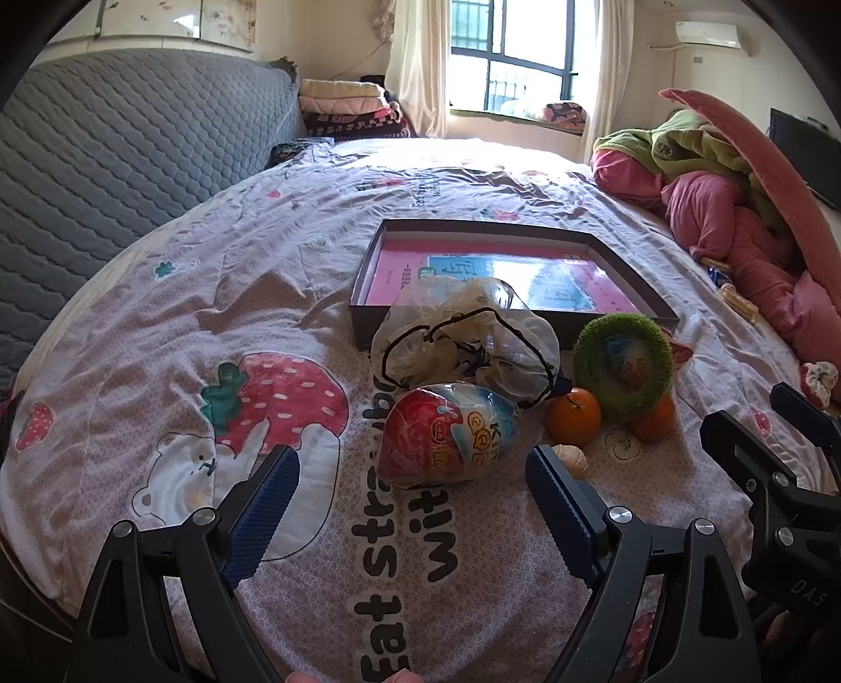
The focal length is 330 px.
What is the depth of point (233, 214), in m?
0.498
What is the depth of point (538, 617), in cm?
11.0
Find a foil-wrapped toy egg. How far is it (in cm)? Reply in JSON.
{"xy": [447, 434], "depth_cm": 14.1}
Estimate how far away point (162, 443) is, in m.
0.161
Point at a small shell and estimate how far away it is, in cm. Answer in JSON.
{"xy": [573, 460], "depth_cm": 15.1}
